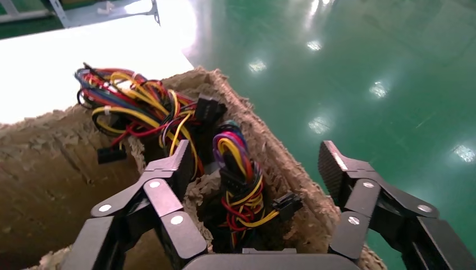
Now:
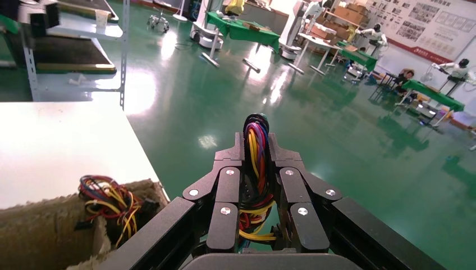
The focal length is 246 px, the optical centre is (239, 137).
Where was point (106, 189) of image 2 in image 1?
[126, 87]
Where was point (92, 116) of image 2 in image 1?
[123, 34]
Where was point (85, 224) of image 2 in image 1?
[112, 152]
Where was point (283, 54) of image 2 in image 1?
out of view
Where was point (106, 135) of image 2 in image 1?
[144, 53]
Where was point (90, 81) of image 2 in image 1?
[119, 8]
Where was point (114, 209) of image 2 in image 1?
[149, 121]
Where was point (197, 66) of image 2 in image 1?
out of view
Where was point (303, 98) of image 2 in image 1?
out of view
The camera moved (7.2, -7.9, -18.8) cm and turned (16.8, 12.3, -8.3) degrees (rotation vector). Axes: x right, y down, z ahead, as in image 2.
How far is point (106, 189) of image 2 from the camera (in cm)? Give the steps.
Match in image 1: (126, 87)
Lens distortion: small
With the camera's turn undone = (126, 87) rotated by (-16.8, -12.3, 8.3) degrees = (63, 137)
Disparity in y = 137 - 189 = -52 px
Pixels from centre = 137 - 137 = 0 px
Depth = (focal length * move down - pixels from centre * move ahead) / disparity = (246 * (-7.9) - 0 * (-18.8)) / (-52) = (-1943.4 - 0) / (-52) = -1943.4 / (-52) = 37.4 cm
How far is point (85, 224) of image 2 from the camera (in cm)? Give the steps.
Match in image 1: (112, 152)
Lens distortion: small
With the camera's turn undone = (112, 152) rotated by (-16.8, -12.3, 8.3) degrees = (18, 209)
Disparity in x = 18 - 85 = -67 px
Pixels from centre = 18 - 239 = -221 px
Depth = (focal length * move right - pixels from centre * move ahead) / disparity = (246 * 7.2 - (-221) * (-18.8)) / (-67) = (1771.2 - 4154.8) / (-67) = -2383.6 / (-67) = 35.6 cm
